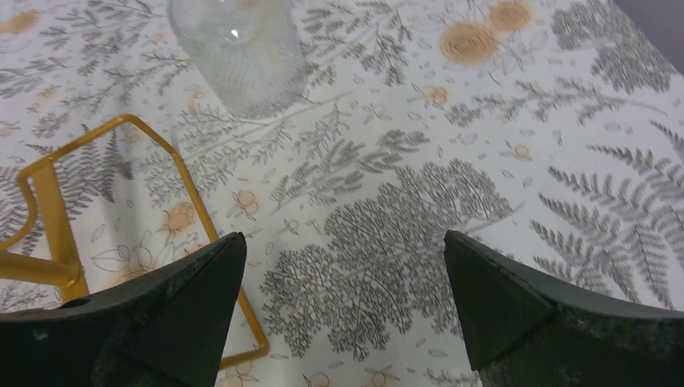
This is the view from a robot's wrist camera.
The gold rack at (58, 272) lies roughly 13.0cm from the fingertips.
